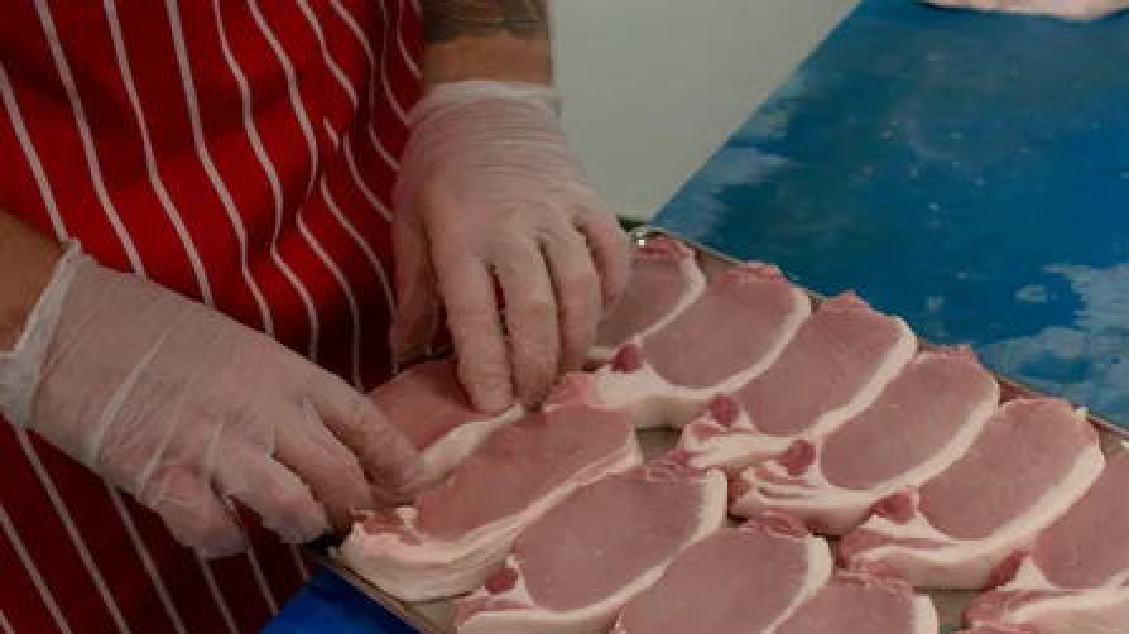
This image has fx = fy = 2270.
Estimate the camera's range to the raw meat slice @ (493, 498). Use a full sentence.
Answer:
Seen from the camera, the raw meat slice @ (493, 498) lies at a depth of 119 centimetres.
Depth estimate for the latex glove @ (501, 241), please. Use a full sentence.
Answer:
Looking through the camera, the latex glove @ (501, 241) is about 122 centimetres away.
